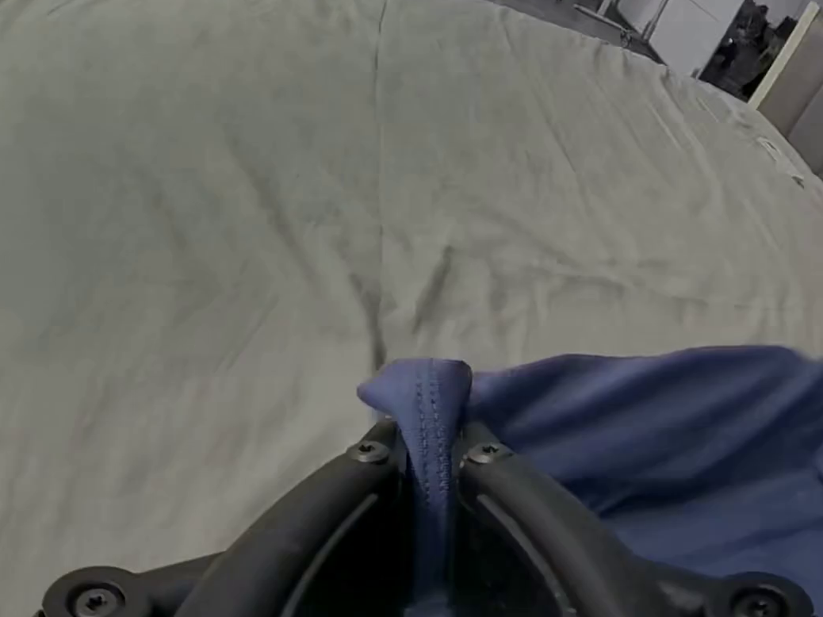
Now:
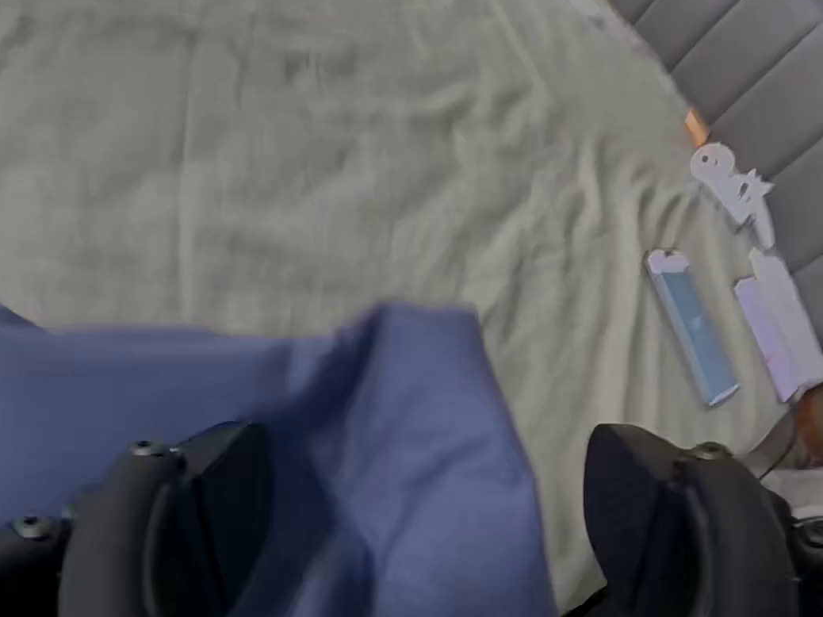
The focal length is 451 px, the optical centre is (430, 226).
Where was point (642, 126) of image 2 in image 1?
out of view
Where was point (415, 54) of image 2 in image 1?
[725, 308]
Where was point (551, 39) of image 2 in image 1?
[782, 239]
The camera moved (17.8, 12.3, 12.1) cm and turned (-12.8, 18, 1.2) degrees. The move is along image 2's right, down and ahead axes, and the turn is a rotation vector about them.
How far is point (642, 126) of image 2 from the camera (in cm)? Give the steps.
In image 1: out of view, so can't triangulate
Depth ≈ 56.1 cm
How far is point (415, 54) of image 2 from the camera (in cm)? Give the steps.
In image 1: (725, 308)
Lens distortion: too large to triangulate
Depth ≈ 35.7 cm
